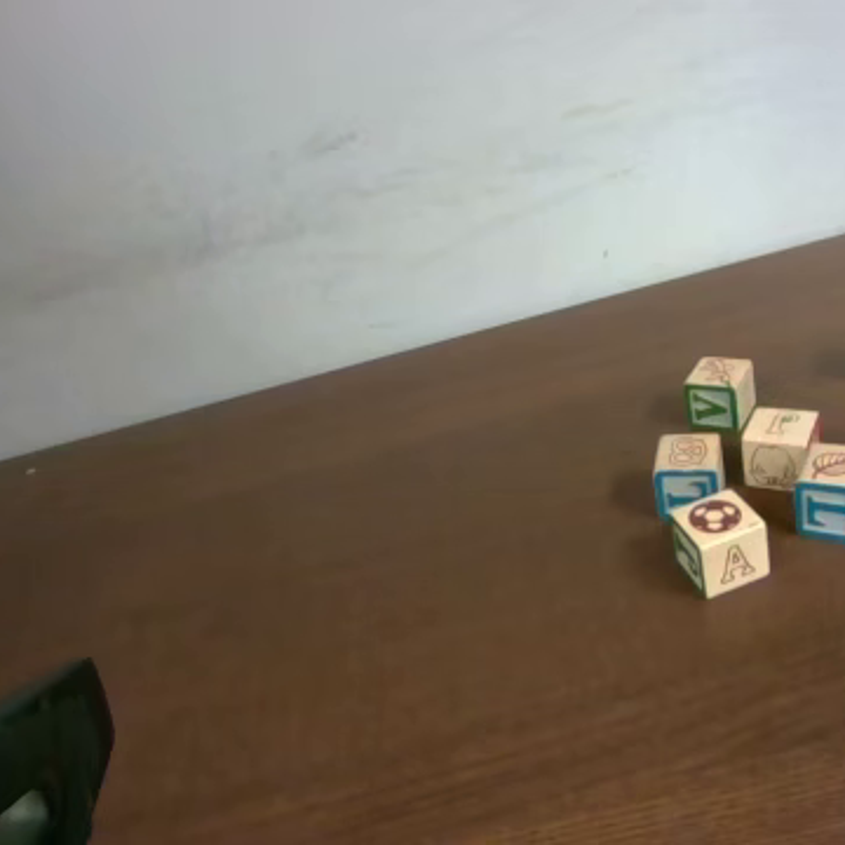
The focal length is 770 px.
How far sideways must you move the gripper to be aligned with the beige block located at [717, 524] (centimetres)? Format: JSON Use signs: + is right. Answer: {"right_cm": 9.6}
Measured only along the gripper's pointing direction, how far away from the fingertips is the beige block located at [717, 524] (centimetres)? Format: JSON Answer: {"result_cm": 19.8}
